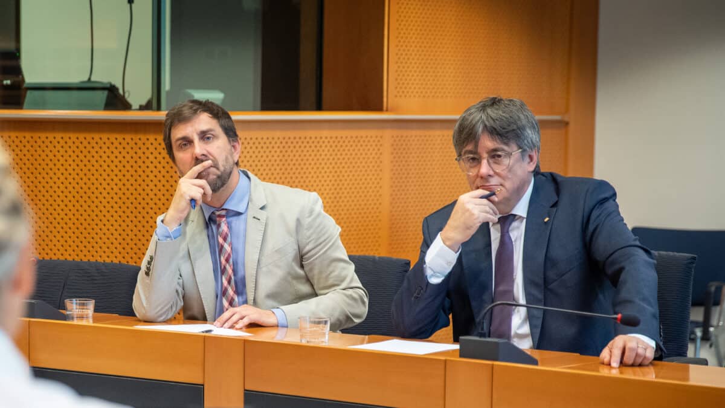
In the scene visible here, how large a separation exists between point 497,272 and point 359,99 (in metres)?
5.19

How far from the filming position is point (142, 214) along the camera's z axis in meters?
8.53

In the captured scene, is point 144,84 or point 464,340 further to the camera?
point 144,84

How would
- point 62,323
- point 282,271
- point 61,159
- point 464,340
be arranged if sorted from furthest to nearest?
point 61,159 > point 282,271 > point 62,323 > point 464,340

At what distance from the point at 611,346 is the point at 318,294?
205 cm

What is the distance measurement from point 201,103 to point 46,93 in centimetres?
295

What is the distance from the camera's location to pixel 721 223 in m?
11.5

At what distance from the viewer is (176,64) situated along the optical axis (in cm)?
979

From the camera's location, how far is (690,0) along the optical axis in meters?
11.7

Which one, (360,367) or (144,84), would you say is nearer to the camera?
(360,367)

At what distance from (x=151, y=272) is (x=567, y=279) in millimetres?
1352

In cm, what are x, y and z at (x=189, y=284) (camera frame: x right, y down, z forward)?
(-58, 27, 596)

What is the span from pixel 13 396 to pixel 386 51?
874 cm

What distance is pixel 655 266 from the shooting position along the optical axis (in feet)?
18.5

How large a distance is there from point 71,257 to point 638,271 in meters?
4.43

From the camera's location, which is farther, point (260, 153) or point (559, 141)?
point (559, 141)

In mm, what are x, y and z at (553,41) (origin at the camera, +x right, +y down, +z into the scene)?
(1293, -1099, 12078)

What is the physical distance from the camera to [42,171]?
8.63 metres

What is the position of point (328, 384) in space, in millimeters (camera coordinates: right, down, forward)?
(-81, 430, 4258)

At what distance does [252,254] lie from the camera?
5.96m

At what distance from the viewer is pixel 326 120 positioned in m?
9.59

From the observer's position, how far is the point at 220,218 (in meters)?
6.03

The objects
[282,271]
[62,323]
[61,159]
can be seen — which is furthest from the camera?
[61,159]
